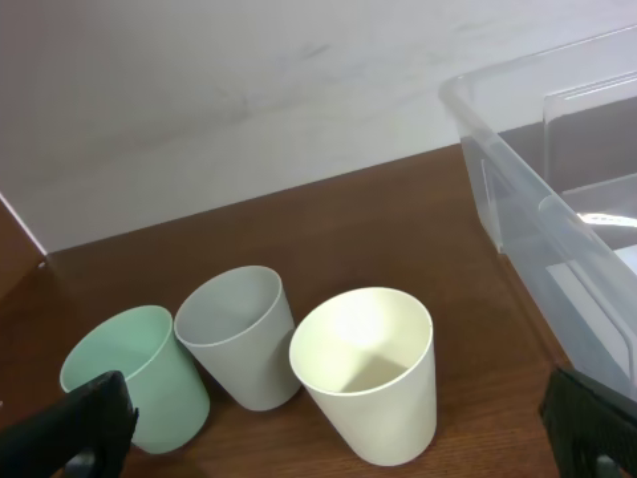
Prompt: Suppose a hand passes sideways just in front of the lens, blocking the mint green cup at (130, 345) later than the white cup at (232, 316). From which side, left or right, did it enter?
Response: Right

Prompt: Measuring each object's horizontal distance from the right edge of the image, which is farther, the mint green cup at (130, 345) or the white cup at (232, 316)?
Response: The mint green cup

